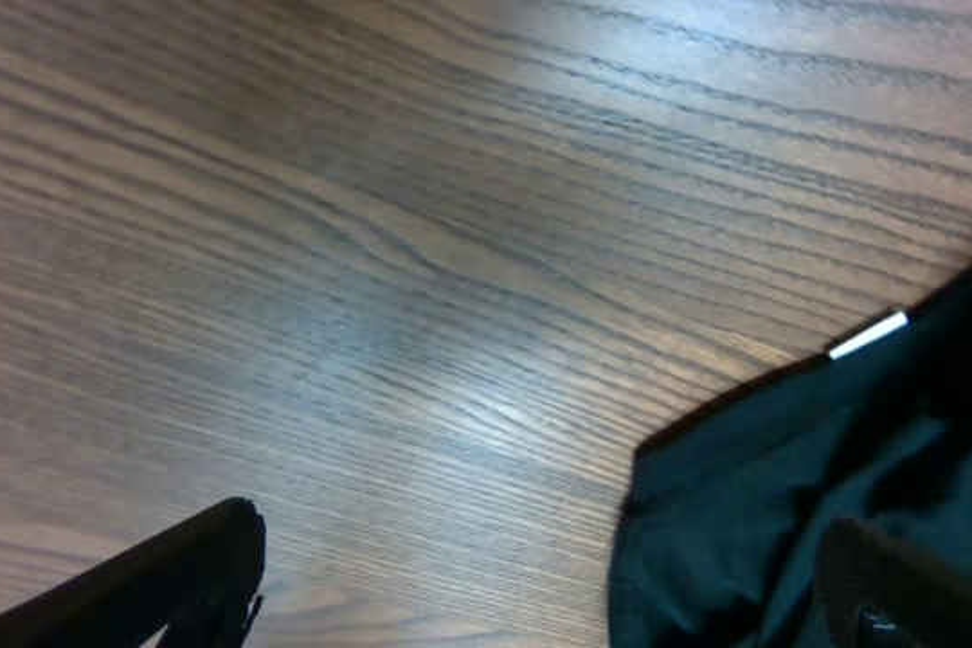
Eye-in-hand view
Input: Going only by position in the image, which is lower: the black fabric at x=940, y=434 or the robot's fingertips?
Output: the robot's fingertips
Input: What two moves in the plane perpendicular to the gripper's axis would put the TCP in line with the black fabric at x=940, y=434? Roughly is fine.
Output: 132 mm to the right and 45 mm down
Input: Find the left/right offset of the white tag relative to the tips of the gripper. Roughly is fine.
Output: 113 mm to the right
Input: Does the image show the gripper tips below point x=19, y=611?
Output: no
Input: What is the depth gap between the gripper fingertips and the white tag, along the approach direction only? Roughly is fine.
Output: 100 mm
